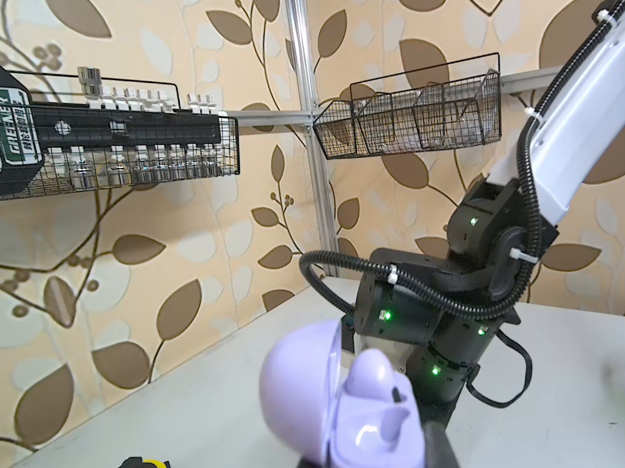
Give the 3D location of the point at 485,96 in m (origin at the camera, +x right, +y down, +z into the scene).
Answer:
(0.330, -0.246, 0.646)

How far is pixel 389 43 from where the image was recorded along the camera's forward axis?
2.661 feet

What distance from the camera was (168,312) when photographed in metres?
0.74

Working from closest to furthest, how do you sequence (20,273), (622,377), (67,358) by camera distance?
(622,377) → (20,273) → (67,358)

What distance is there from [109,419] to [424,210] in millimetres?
696

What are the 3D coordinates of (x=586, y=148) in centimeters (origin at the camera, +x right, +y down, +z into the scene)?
(22.1, -6.5, 25.9)

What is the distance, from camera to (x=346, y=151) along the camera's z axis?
36.43 inches

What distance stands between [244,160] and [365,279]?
0.60 meters

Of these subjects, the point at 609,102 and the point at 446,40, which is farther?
the point at 446,40

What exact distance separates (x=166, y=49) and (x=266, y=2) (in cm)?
30.0

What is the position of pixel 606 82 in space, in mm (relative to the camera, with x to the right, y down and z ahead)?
(232, -113, 250)

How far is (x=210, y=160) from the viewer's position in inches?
24.12

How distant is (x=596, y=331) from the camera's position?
1.756ft

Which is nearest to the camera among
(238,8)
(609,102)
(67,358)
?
(609,102)

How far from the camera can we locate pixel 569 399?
419mm

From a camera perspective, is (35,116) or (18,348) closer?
(35,116)

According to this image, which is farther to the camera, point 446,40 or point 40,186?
point 446,40

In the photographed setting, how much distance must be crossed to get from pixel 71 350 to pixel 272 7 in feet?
2.56

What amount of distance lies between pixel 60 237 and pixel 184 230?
0.19 metres

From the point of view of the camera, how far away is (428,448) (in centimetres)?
7.0

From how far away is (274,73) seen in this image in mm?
918

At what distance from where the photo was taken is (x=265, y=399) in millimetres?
79

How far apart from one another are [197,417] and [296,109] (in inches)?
27.46
